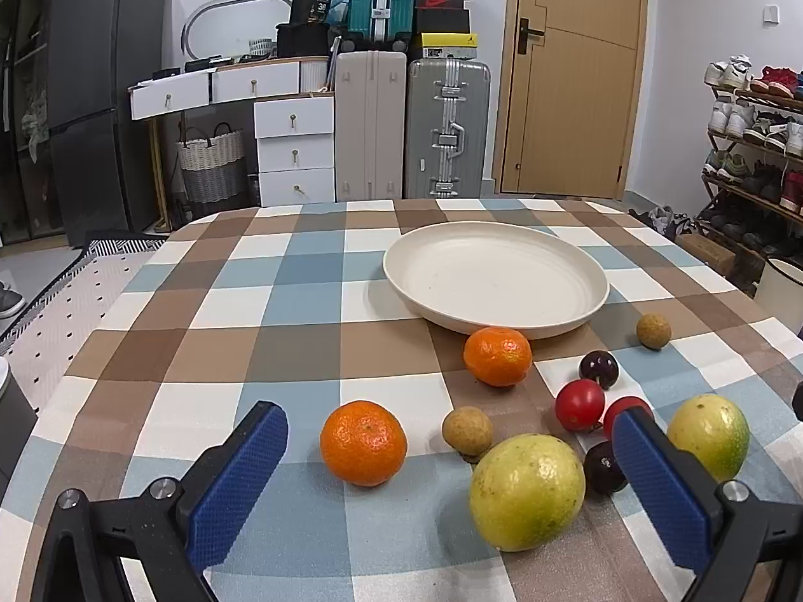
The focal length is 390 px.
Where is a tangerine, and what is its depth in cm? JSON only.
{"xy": [362, 440], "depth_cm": 20.5}
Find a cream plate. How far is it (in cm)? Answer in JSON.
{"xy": [468, 276], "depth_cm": 44.2}
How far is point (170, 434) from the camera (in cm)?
22.3
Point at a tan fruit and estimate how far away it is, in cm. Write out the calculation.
Location: (468, 431)
Opposite edges: (455, 449), (483, 412)
Span in pixels = √((483 − 455)² + (449 − 412)²) = 46 px
True span ≈ 3.0 cm
Depth = focal length × true span / span in pixels = 390 × 3.0 / 46 = 25.4 cm
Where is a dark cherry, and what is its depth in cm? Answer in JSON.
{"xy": [599, 365], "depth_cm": 30.1}
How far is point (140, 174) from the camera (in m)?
1.729
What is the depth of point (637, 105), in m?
2.541
